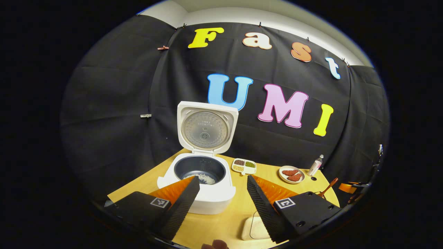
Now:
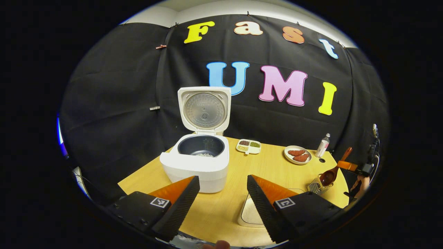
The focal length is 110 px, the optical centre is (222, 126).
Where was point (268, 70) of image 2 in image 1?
[271, 89]
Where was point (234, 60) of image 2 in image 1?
[238, 74]
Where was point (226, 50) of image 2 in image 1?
[230, 62]
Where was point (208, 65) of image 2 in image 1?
[209, 77]
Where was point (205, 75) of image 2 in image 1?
[204, 87]
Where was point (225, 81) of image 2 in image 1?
[225, 96]
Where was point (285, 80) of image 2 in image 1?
[286, 101]
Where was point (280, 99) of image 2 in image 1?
[279, 120]
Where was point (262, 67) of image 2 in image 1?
[265, 86]
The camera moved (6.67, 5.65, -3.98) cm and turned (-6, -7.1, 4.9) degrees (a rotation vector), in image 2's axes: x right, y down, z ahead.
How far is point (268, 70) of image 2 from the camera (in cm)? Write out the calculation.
Match in image 1: (271, 89)
Lens distortion: too large to triangulate
Depth by eye ≈ 62.8 cm
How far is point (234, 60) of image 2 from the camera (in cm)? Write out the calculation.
Match in image 1: (238, 74)
Lens distortion: too large to triangulate
Depth by eye ≈ 66.7 cm
